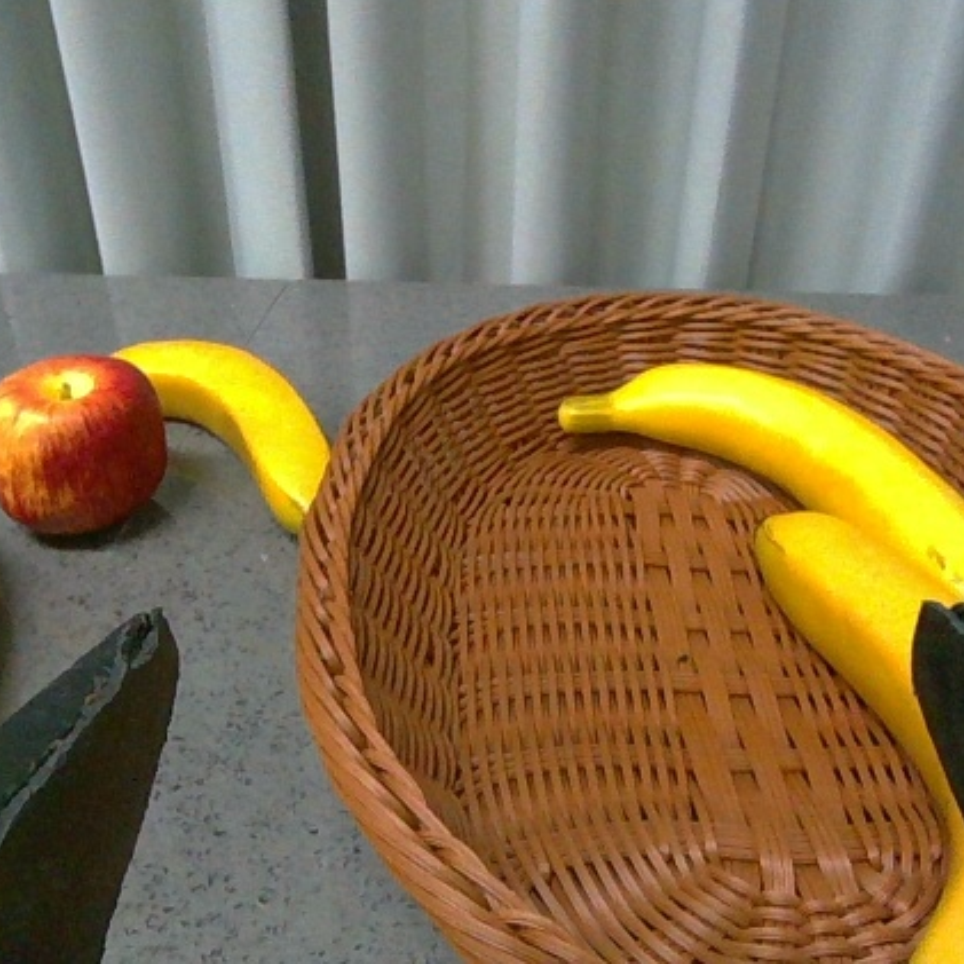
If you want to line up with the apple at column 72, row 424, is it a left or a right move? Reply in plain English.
The apple at column 72, row 424 is positioned to the gripper's left.
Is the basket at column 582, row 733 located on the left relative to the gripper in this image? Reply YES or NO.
NO
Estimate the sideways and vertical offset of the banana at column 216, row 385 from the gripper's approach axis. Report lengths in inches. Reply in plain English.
The sideways and vertical offset from the gripper's axis to the banana at column 216, row 385 is 4.5 in left and 4.9 in down.
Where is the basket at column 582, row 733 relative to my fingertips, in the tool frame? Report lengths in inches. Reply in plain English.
The fingertips will meet the basket at column 582, row 733 after a gripper-frame move of 1.3 in right, 5.9 in down and 4.6 in forward.
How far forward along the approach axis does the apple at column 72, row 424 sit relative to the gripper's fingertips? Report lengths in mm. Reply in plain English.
In the gripper's forward direction, the gap from the tips to the apple at column 72, row 424 measures 228 mm.
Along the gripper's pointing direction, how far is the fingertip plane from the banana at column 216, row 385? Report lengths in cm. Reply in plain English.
The forward offset of the banana at column 216, row 385 from the gripper's fingertips along the tool axis is 29.8 cm.
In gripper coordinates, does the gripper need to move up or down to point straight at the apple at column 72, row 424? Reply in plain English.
In the gripper's own frame, pointing straight at the apple at column 72, row 424 requires the gripper to move down.
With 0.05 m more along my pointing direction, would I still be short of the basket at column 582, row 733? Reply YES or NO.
YES
